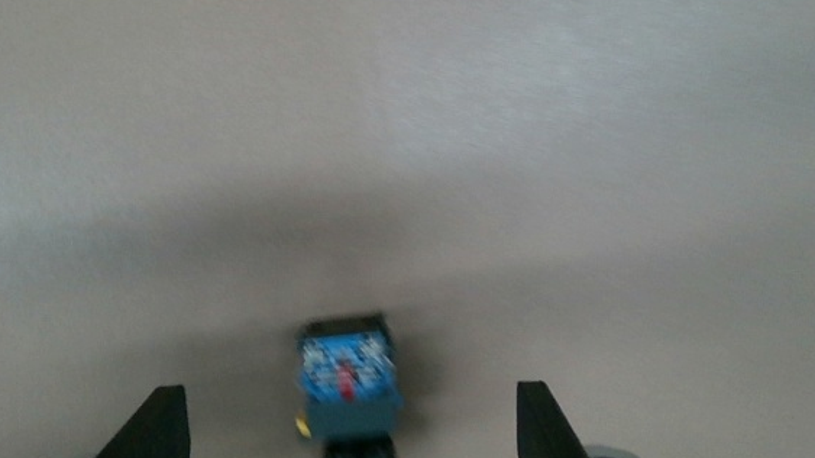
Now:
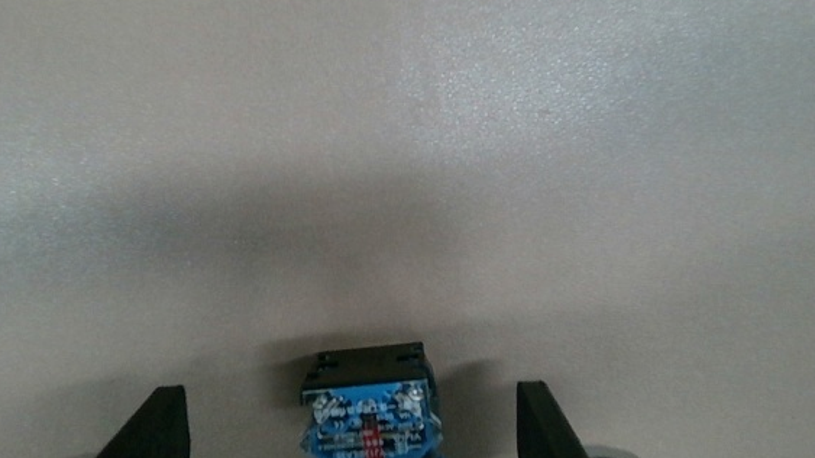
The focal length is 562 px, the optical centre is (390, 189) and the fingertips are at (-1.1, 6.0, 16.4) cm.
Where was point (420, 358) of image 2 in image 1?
[381, 322]
